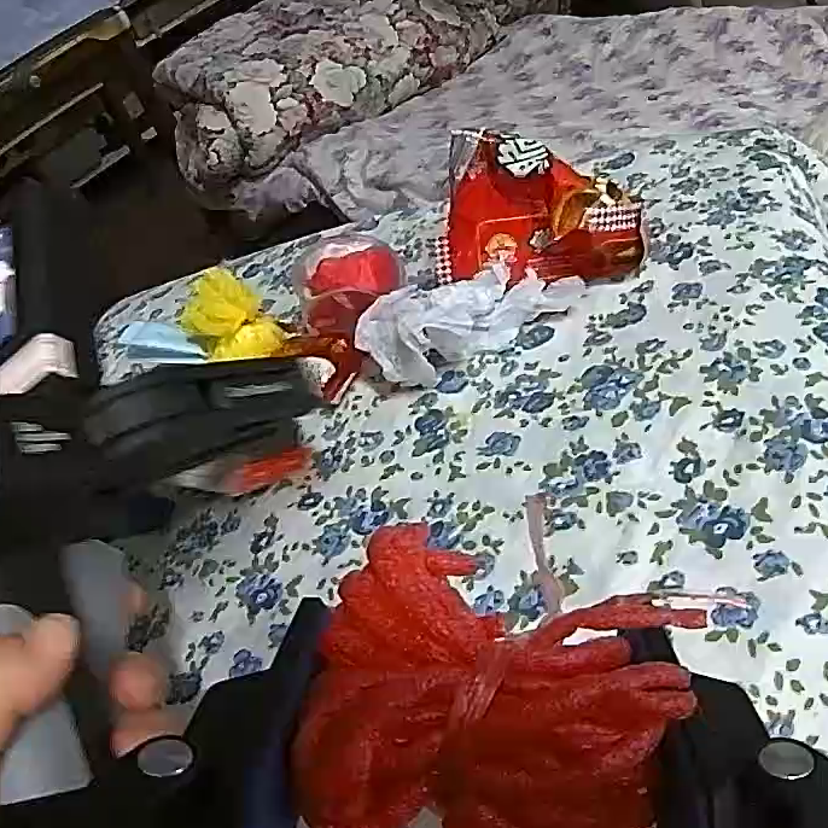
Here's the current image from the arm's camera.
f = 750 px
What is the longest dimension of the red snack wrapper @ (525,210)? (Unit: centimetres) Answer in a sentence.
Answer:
That's around 8.8 centimetres.
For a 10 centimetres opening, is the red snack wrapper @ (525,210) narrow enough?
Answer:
Yes
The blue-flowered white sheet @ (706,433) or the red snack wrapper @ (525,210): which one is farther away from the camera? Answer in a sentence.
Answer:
My answer is the red snack wrapper.
